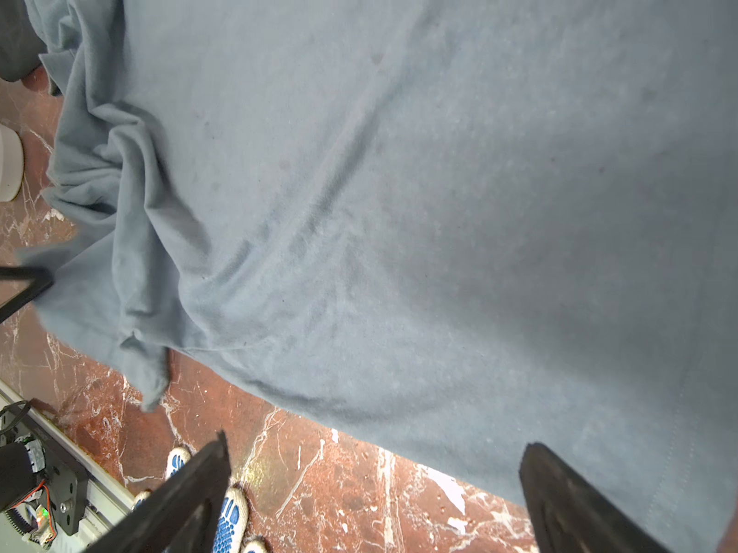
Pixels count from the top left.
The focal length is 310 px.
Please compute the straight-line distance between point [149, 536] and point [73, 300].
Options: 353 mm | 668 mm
353 mm
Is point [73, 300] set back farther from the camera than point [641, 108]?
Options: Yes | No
Yes
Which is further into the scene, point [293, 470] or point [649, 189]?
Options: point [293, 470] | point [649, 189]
point [293, 470]
